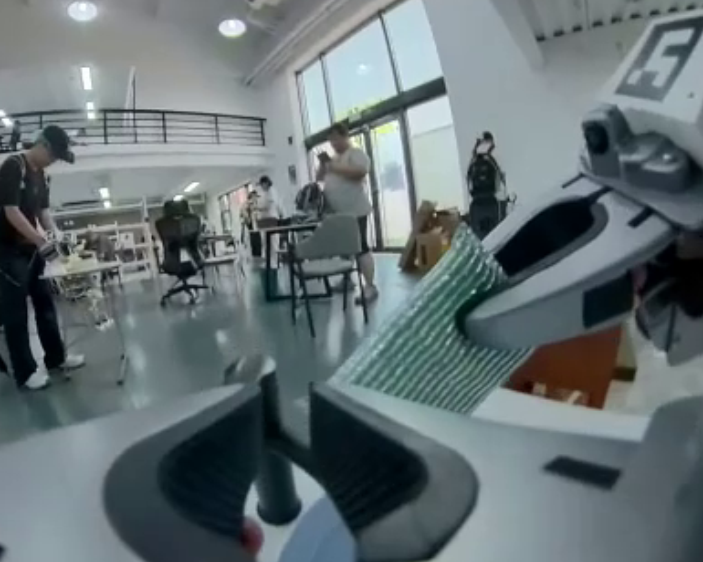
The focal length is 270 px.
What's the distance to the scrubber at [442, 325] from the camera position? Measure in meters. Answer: 0.13 m
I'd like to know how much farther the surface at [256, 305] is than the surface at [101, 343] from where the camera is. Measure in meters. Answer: 0.96 m
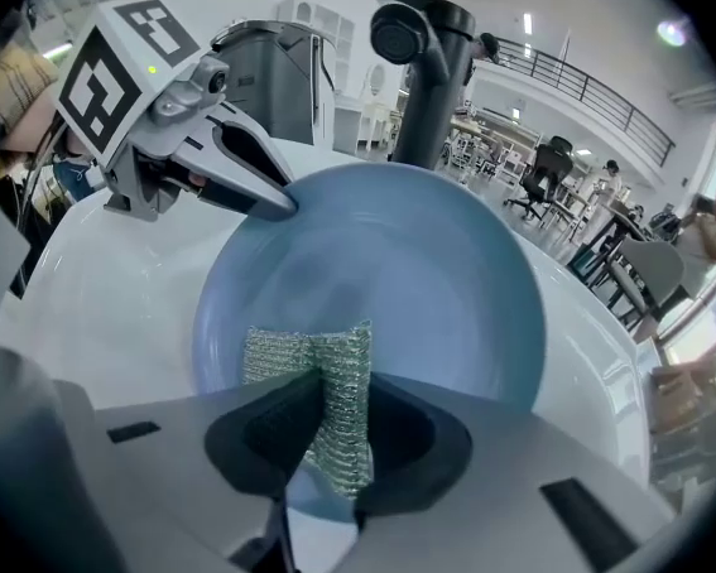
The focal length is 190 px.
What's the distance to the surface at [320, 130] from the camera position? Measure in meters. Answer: 0.98 m
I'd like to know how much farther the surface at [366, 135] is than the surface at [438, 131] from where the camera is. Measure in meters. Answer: 2.45 m
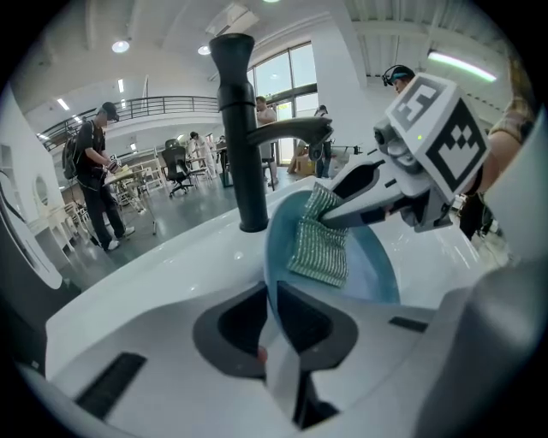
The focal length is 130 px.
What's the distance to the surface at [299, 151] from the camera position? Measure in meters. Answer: 3.15 m
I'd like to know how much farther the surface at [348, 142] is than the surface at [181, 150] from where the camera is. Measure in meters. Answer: 0.61 m
